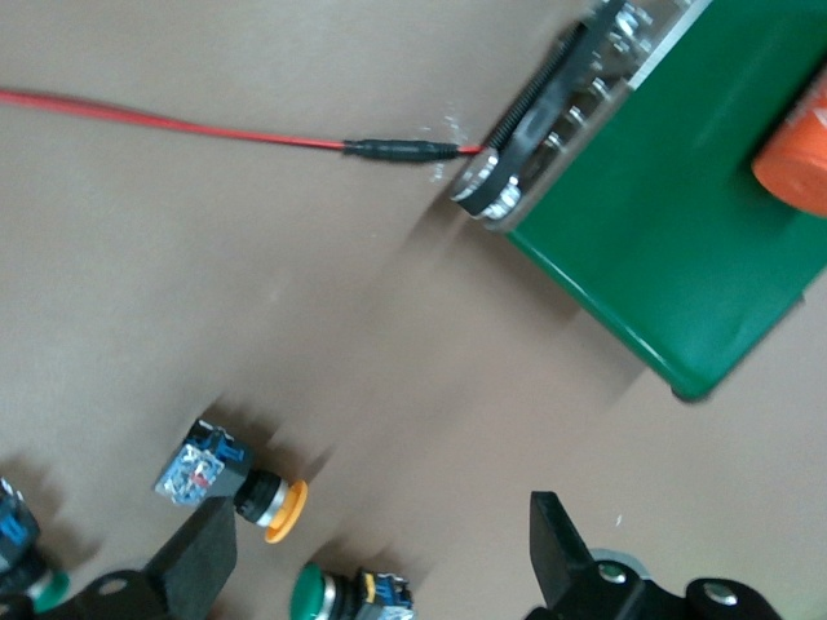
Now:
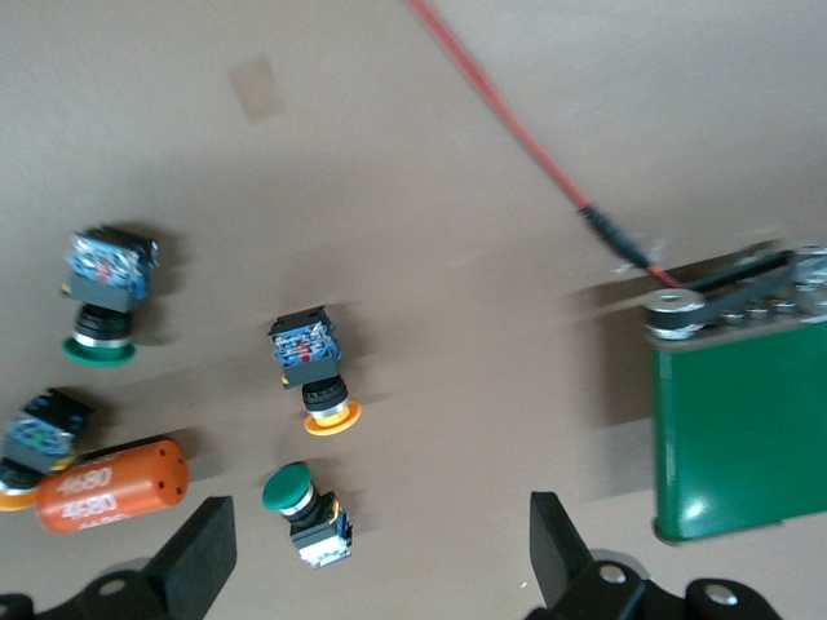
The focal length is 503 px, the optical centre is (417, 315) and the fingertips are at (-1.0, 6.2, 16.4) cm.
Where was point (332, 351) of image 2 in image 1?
[225, 459]
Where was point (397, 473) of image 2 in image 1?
[404, 509]
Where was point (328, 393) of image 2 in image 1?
[255, 496]
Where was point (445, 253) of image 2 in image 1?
[258, 293]
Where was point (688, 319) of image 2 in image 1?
[496, 185]
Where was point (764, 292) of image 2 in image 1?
[562, 93]
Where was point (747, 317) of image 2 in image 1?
[570, 126]
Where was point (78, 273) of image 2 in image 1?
out of view
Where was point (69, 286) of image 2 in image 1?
out of view
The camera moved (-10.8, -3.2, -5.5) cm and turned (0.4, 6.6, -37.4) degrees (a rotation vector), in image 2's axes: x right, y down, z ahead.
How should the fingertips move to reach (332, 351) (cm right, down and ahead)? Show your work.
Match in image 1: (225, 459)
Lens distortion: small
With the camera's turn undone = (225, 459) rotated by (-0.4, -6.6, 37.4) degrees = (105, 297)
Shift in x = 105 - 332 = -227 px
Pixels from centre = 105 - 417 = -312 px
Depth = (focal length * move right - pixels from centre * move ahead) / shift = (503 * (-10.8) - (-312) * (-5.5)) / (-227) = (-5432.4 - 1716) / (-227) = -7148.4 / (-227) = 31.5 cm
Right of the camera = (x - centre x) * depth / focal length = (332 - 417) * 31.5 / 503 = -5.3 cm
Down from the camera = (y - centre y) * depth / focal length = (351 - 315) * 31.5 / 503 = 2.3 cm
Offset = (right, down, depth) - fingertips = (-5.3, 2.3, 31.5) - (-1.0, 6.2, 16.4) = (-4.3, -3.9, 15.1) cm
Between the fingers? no
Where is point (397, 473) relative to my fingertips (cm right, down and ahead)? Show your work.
Match in image 1: (404, 509)
Lens distortion: small
With the camera's turn undone = (404, 509) rotated by (-0.4, -6.6, 37.4) degrees = (230, 450)
Shift in x = 230 - 397 = -167 px
Pixels from centre = 230 - 417 = -187 px
Depth = (focal length * move right - pixels from centre * move ahead) / shift = (503 * (-10.8) - (-187) * (-5.5)) / (-167) = (-5432.4 - 1028.5) / (-167) = -6460.9 / (-167) = 38.7 cm
Right of the camera = (x - centre x) * depth / focal length = (397 - 417) * 38.7 / 503 = -1.5 cm
Down from the camera = (y - centre y) * depth / focal length = (473 - 315) * 38.7 / 503 = 12.2 cm
Offset = (right, down, depth) - fingertips = (-1.5, 12.2, 38.7) - (-1.0, 6.2, 16.4) = (-0.5, 6.0, 22.3) cm
Between the fingers? no
